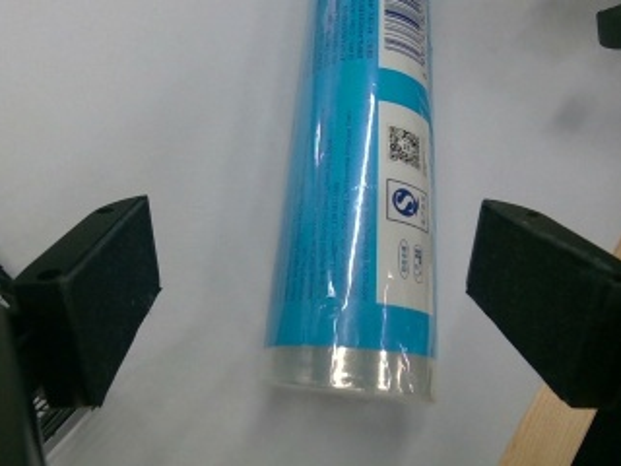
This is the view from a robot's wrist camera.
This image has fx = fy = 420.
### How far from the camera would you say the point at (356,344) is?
12.7cm

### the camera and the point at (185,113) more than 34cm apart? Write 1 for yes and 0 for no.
0

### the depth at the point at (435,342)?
14.2cm

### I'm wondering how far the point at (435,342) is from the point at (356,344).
3.1cm

